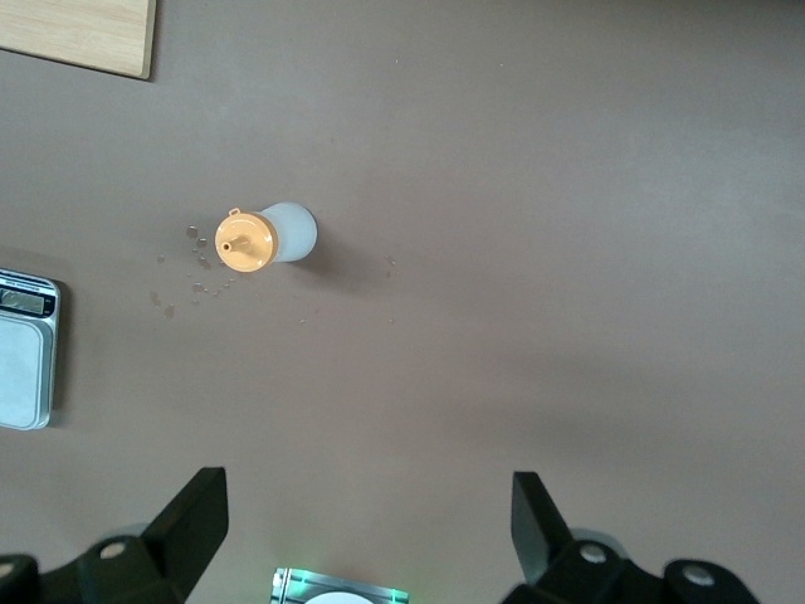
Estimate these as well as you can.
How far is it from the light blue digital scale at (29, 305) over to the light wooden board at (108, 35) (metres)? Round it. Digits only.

0.33

